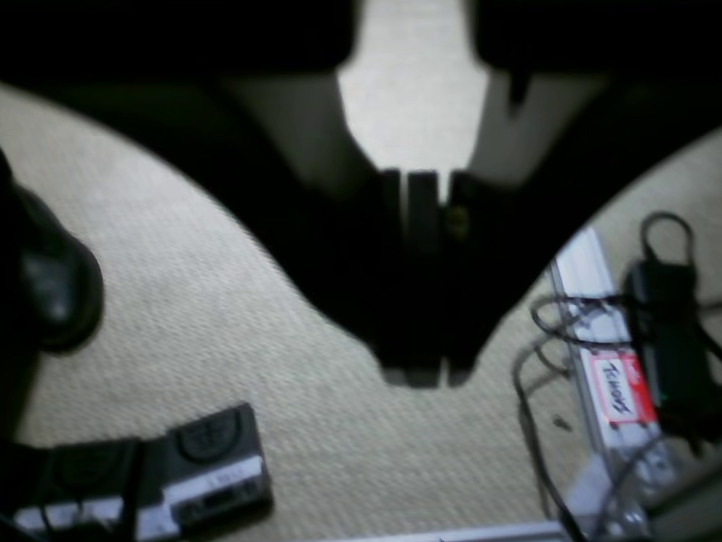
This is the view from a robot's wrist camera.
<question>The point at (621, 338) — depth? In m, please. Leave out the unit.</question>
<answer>0.564</answer>
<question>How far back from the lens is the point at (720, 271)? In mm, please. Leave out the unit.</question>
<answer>680</answer>
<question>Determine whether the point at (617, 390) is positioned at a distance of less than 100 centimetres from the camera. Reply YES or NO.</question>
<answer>YES</answer>
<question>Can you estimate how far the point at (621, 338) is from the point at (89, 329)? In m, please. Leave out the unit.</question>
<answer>0.672</answer>
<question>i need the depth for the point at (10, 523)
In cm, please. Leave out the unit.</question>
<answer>50.8</answer>
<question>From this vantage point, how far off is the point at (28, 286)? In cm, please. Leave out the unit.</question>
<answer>71.3</answer>
